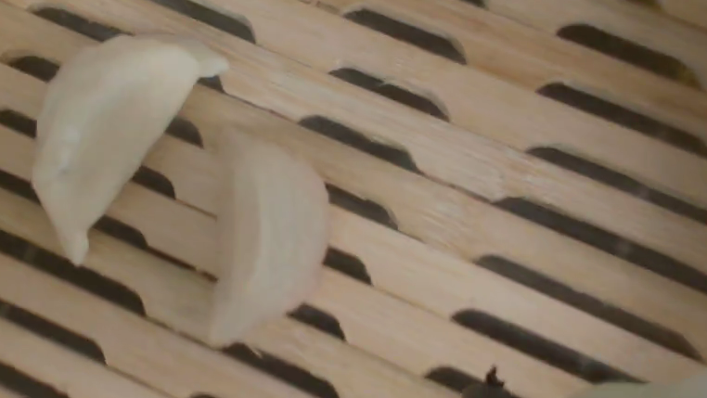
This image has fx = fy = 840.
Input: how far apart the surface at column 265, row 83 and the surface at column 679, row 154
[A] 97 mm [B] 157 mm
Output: A
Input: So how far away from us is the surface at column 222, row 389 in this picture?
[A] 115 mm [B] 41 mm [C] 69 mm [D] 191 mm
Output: D
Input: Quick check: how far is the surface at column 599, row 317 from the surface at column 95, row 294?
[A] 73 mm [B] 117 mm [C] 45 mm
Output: B
